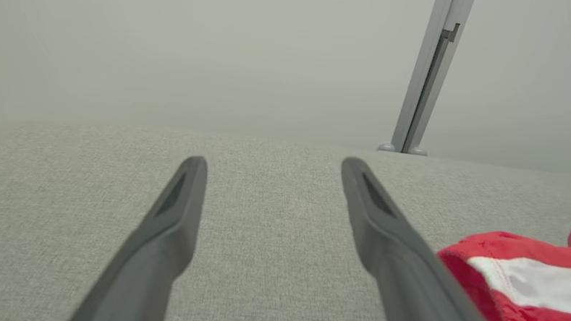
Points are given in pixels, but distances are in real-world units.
* **the spot at pixel (217,278) → the spot at pixel (226,262) length:** 15 millimetres
* **the spot at pixel (217,278) distance from lens:** 244 millimetres
* **measured depth of the spot at pixel (75,95):** 741 millimetres
